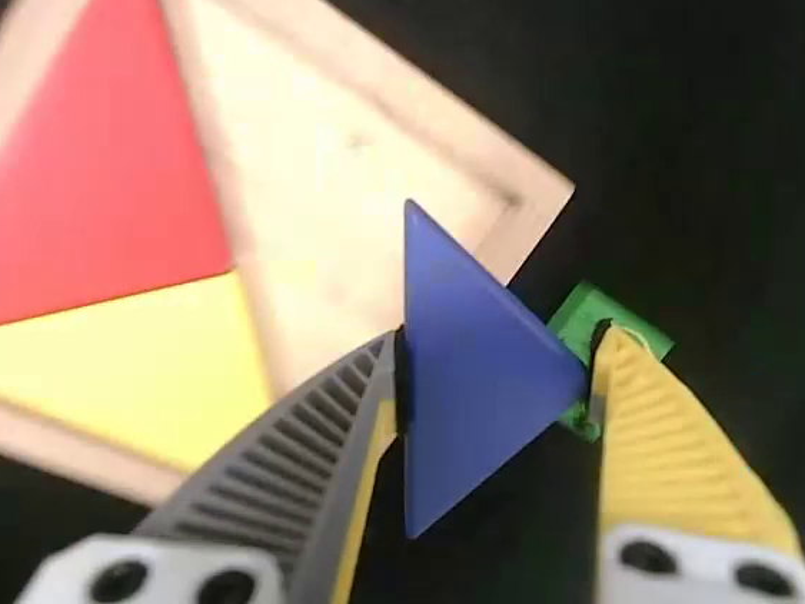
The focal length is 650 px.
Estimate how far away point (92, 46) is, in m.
0.129
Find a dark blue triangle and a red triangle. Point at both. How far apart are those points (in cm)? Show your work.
Dark blue triangle: at (475, 375), depth ~ 12.1 cm
Red triangle: at (96, 161), depth ~ 13.5 cm
Offset across the image ~ 8.8 cm
Depth offset = 13.5 - 12.1 = 1.4 cm
Total distance = sqrt(offset across the image**2 + depth offset**2) = sqrt(8.8**2 + 1.4**2) = 8.9 cm
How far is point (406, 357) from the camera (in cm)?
12.1
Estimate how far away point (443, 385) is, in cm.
12.2
